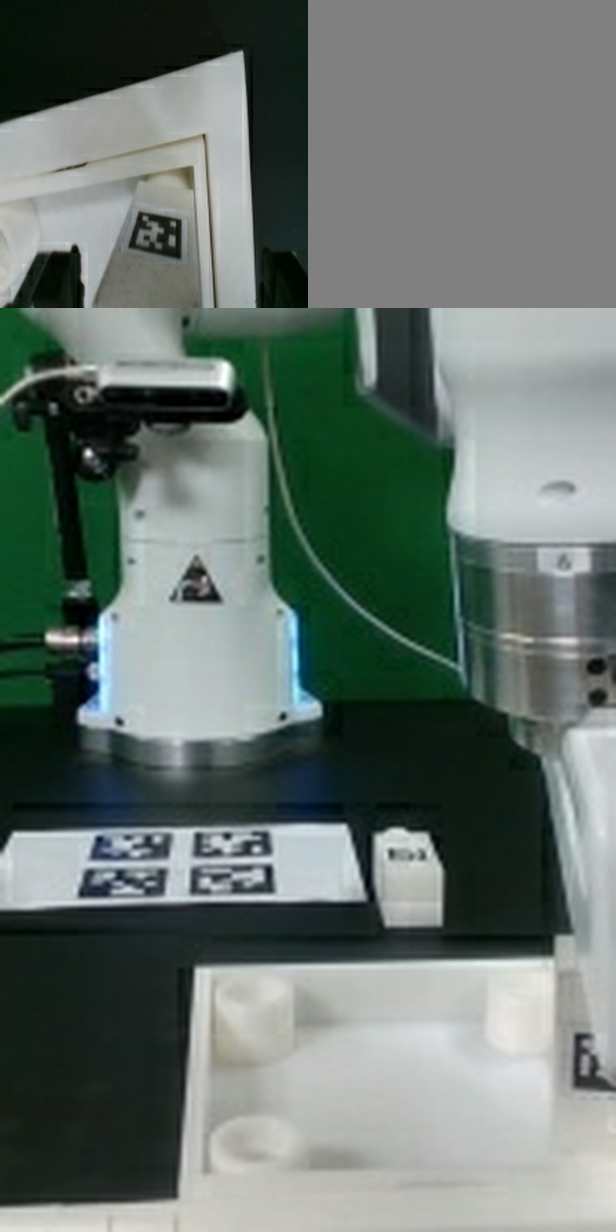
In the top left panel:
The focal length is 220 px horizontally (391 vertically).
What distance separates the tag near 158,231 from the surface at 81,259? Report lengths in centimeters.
10.0 cm

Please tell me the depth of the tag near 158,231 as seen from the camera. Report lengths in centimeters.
9.2 cm

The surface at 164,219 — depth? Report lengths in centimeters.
9.9 cm

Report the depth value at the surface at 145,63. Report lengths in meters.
0.144 m

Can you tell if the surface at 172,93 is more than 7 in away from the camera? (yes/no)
no

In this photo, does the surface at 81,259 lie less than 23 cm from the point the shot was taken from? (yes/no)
yes

